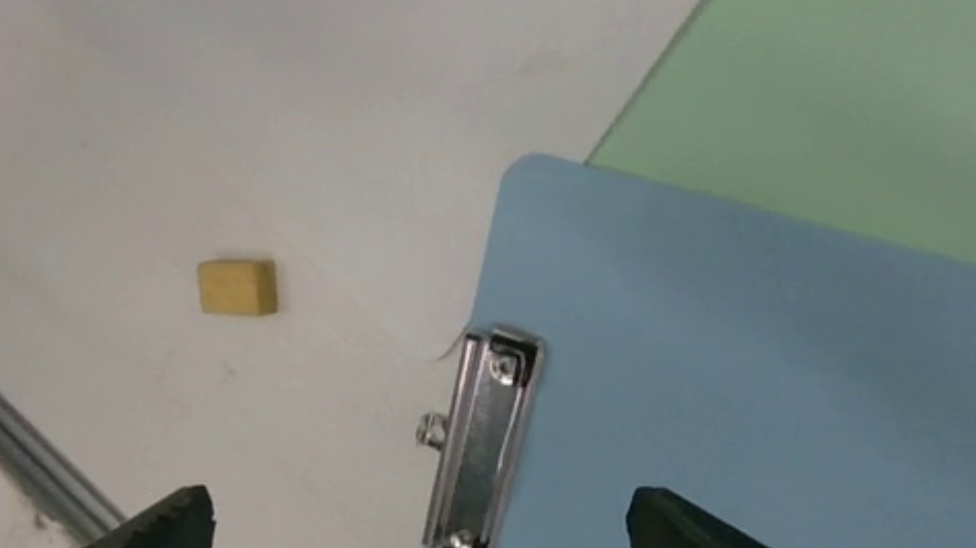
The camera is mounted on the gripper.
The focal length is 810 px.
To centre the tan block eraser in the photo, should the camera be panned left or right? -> left
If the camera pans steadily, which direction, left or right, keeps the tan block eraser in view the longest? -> left
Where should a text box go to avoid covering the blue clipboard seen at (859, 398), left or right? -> left
